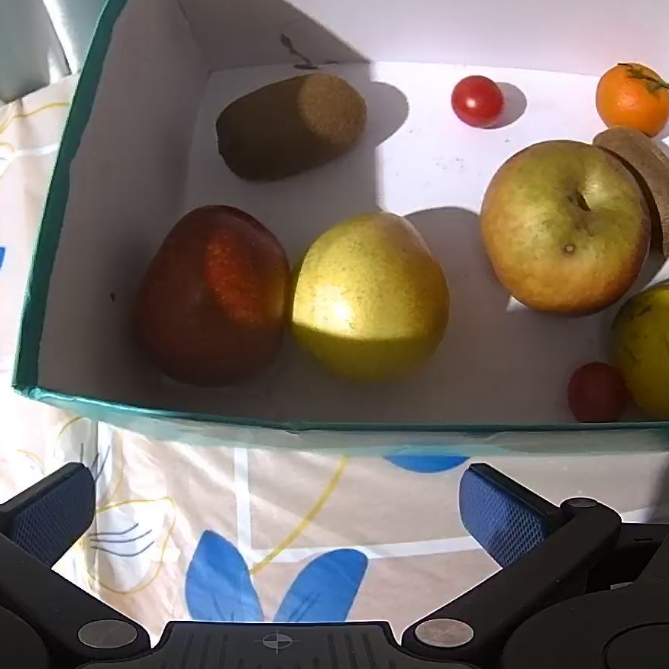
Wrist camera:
- How far does the dark red apple at <213, 296> lie from the point of view of this shot?
- 19.3 cm
- Not the length, the width: how wide is the dark red apple at <213, 296>?
- 5.4 cm
- Tell me which of the mandarin and the teal box is more distant from the lens.
- the mandarin
- Please give distance of the dark red apple at <213, 296> from the teal box at <60, 185>.
- 6.3 cm
- Give an estimate of the distance between the green-red apple at <564, 227> and the mandarin at <633, 99>.
- 10.7 cm
